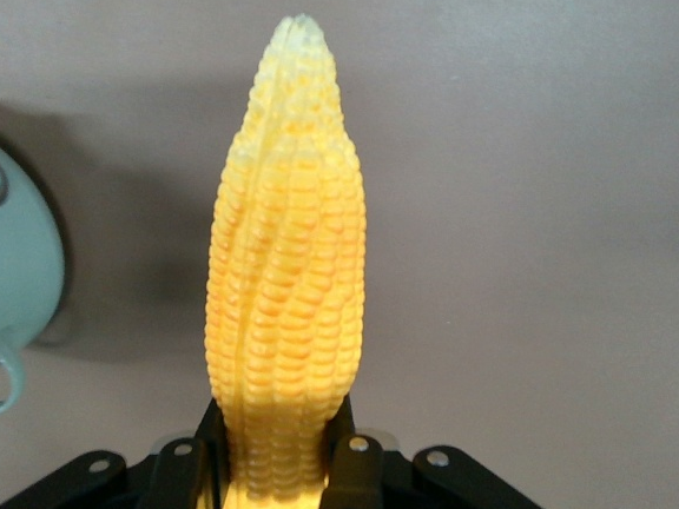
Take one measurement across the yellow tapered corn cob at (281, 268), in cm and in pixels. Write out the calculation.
Actual span ≈ 4.0 cm
Opposite edges: (210, 265), (362, 273)
Span in pixels = √((362 − 210)² + (273 − 265)²) = 152 px
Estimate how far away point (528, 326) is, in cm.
41.6
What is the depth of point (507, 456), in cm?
47.3
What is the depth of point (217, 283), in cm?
12.1
